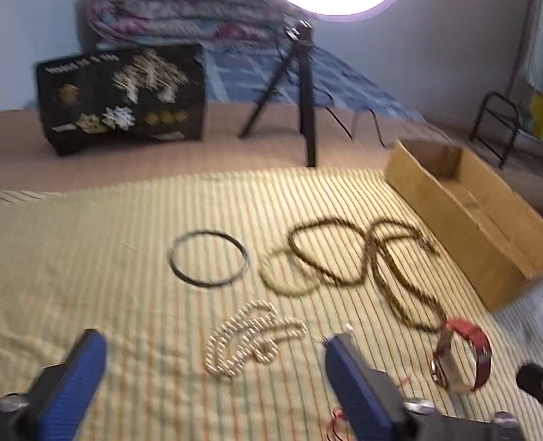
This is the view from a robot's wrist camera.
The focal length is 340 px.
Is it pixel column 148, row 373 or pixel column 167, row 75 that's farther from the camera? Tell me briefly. It's pixel column 167, row 75.
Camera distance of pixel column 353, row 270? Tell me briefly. Estimated at 31.5 cm.
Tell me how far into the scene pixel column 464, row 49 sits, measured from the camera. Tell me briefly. The camera is 167.9 cm from pixel column 464, row 49.
